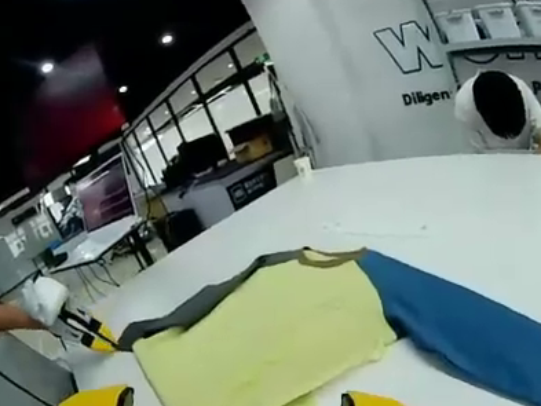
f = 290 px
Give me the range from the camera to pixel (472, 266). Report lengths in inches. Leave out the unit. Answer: 13.5
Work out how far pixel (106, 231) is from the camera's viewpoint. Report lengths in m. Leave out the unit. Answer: 0.905
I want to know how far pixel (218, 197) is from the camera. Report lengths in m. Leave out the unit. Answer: 2.503
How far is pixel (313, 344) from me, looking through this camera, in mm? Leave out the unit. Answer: 310
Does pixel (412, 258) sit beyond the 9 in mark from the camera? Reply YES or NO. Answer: YES
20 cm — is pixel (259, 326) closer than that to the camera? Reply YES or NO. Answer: NO
